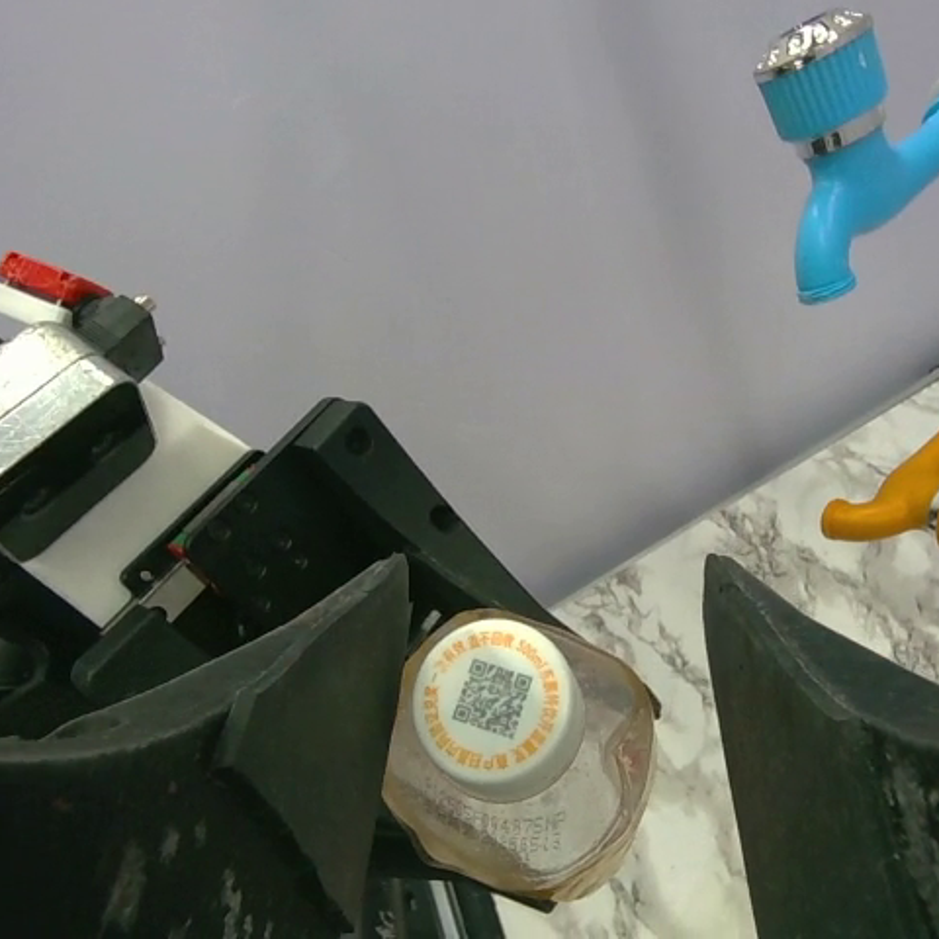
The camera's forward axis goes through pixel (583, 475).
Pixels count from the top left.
Q: Give three numbers, x, y, z, in cm: the position of the bottle relative to the camera, with axes x right, y up, z forward.
A: (-1.0, -4.6, 13.1)
